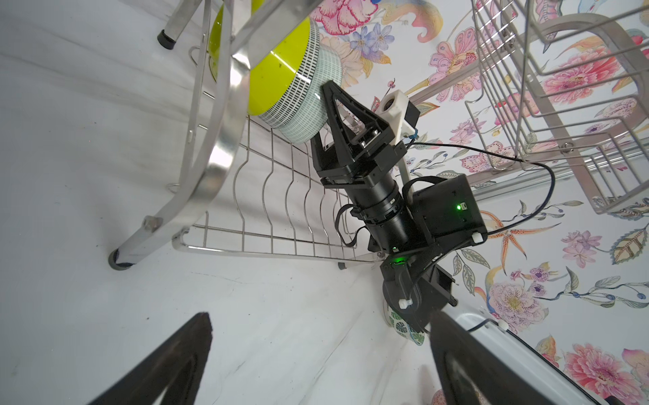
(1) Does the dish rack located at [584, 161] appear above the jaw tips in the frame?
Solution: Yes.
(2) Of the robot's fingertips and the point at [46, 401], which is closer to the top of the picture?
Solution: The robot's fingertips.
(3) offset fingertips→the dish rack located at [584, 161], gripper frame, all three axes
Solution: Right 28.9 centimeters, then up 1.0 centimeters, then forward 17.2 centimeters.
